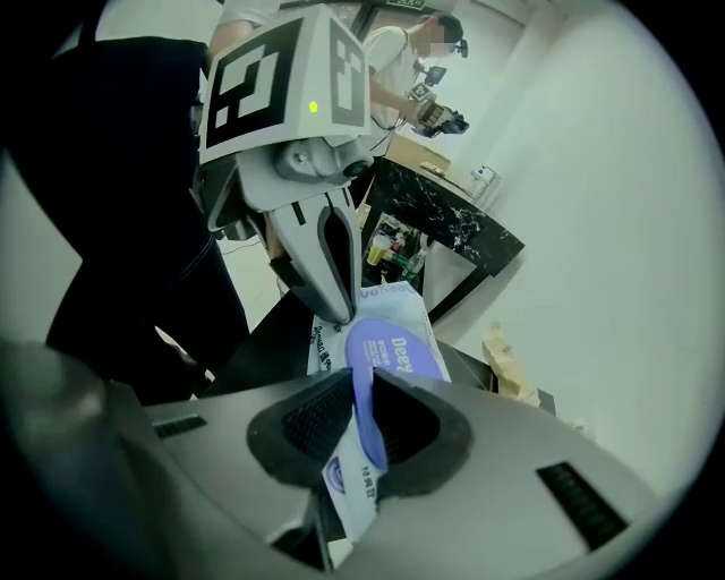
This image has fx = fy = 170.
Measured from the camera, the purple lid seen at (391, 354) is 131 millimeters away.
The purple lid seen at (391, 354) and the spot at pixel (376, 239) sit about 721 millimeters from each other.
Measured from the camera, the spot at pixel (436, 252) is 1151 millimeters away.
